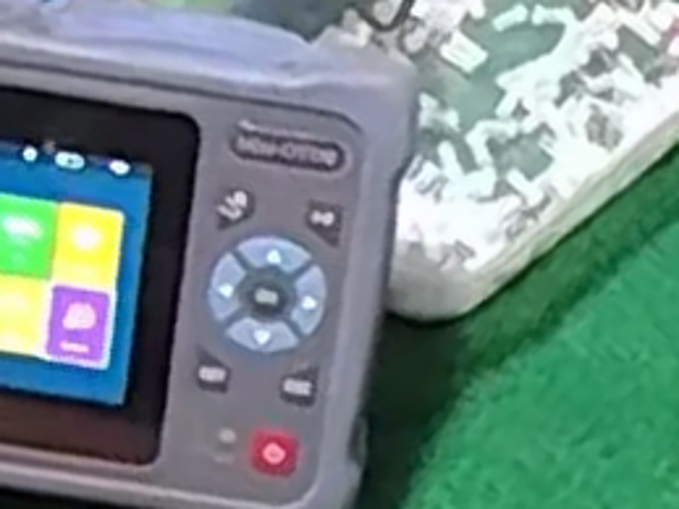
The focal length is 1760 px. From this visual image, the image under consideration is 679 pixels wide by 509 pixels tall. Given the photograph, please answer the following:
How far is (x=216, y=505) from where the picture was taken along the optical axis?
392 mm

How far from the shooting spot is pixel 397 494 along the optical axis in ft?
1.407

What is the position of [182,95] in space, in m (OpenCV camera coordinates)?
(-0.033, -0.033, 0.370)

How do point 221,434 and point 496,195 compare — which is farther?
point 496,195

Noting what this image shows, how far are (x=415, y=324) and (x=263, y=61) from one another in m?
0.107

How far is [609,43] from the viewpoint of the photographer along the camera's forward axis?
0.517 m

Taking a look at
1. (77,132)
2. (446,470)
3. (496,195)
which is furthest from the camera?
(496,195)

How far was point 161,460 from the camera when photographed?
1.273ft

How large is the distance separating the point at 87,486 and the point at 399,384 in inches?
3.54

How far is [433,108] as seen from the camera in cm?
49.4

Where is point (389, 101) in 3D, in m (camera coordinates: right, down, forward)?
(0.010, -0.032, 0.368)

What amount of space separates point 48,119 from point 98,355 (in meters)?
0.053

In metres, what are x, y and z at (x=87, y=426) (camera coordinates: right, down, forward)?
(-0.056, 0.038, 0.393)

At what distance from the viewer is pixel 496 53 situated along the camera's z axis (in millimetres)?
518

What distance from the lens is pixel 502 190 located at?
0.482m

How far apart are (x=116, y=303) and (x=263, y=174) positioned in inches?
1.69

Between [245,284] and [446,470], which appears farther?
[446,470]

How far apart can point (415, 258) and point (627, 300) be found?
0.058 metres

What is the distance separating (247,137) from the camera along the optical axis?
371 millimetres

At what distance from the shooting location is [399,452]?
1.434 ft

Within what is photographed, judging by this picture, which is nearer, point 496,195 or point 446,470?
point 446,470

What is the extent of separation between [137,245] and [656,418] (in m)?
0.147

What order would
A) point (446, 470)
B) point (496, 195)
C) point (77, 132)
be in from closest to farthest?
point (77, 132) → point (446, 470) → point (496, 195)
